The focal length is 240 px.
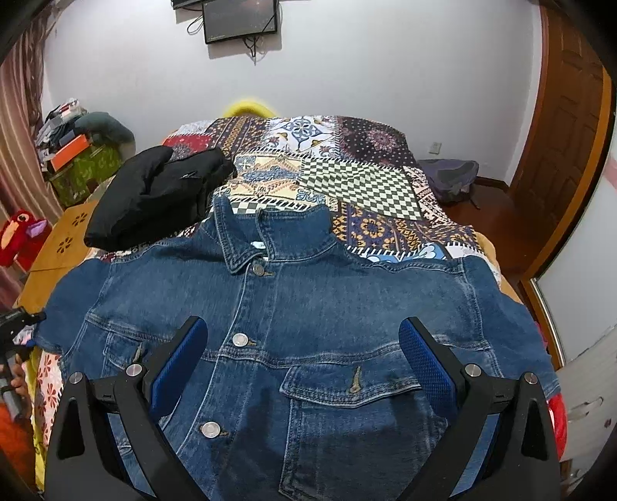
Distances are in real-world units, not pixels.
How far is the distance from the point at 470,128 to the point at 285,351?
1824mm

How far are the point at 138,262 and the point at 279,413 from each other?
0.296m

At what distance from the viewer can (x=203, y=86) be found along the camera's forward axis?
1038 millimetres

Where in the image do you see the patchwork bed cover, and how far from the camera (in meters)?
(347,162), 0.556 meters

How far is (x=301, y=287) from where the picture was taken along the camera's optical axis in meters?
0.284

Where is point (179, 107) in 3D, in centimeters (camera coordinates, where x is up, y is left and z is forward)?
(90.1, 74.1, 110.8)

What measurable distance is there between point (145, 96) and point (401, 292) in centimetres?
168.0

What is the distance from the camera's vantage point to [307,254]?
0.314 meters

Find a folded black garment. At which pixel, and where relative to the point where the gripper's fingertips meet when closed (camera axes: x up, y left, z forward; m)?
[154,196], offset (0.121, 0.213, 0.163)

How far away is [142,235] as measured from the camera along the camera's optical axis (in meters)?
0.345

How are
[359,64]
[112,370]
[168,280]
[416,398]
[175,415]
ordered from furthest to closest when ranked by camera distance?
[359,64] → [168,280] → [112,370] → [175,415] → [416,398]

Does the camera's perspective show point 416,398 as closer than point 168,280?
Yes

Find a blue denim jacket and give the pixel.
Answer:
(309, 308)

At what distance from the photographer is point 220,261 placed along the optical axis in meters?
0.299

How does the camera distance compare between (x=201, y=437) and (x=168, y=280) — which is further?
(x=168, y=280)

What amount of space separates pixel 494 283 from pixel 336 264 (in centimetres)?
21.2

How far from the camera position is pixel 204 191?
1.235 feet

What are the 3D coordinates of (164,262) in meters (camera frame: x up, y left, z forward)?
(-0.011, 0.192, 0.298)

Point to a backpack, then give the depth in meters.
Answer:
(451, 177), 1.160 meters

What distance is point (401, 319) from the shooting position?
0.217 metres

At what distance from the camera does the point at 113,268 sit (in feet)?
0.970
